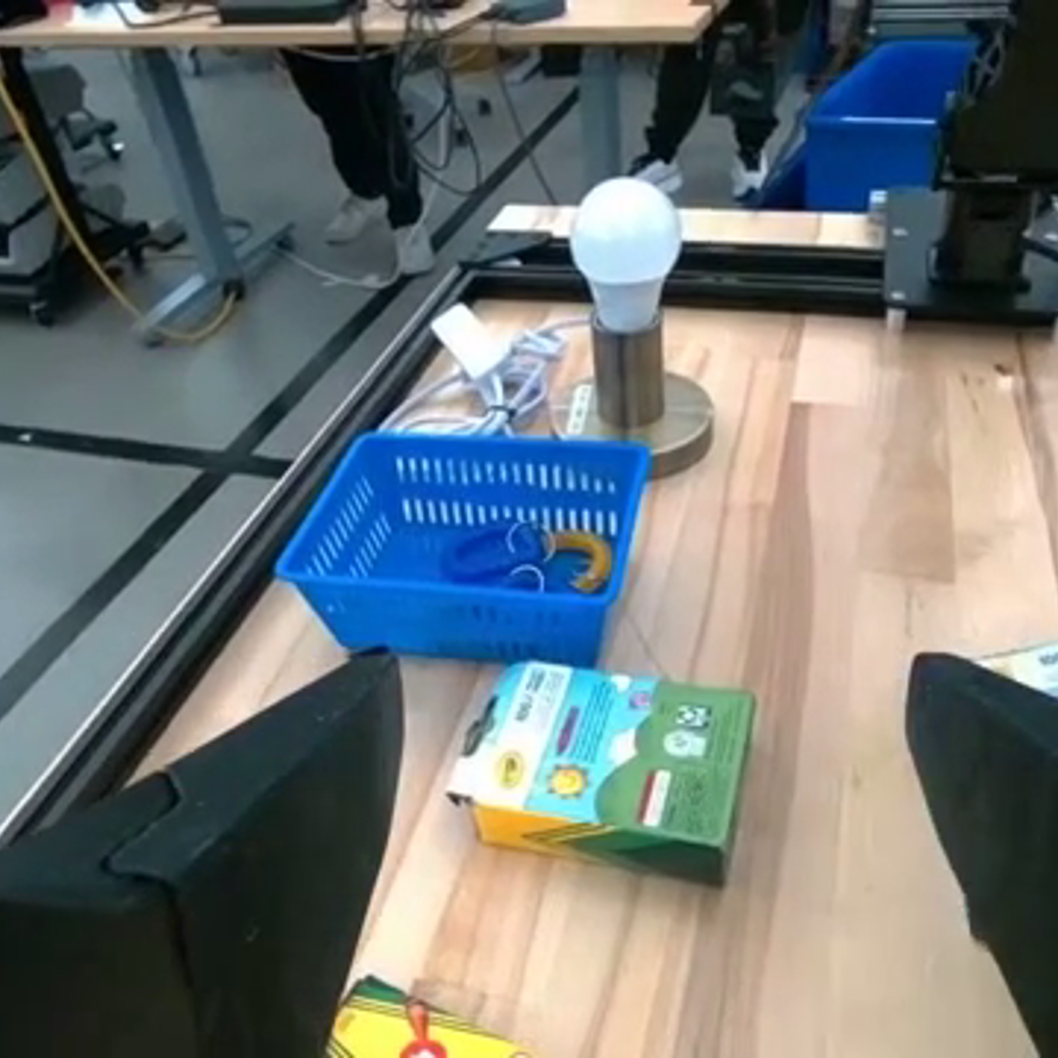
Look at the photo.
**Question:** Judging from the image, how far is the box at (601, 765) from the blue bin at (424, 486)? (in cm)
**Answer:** 20.3 centimetres

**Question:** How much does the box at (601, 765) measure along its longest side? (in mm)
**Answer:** 105 millimetres

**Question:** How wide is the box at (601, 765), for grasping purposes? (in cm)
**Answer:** 7.3 centimetres

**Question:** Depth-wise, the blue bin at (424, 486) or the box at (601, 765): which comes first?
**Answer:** the box

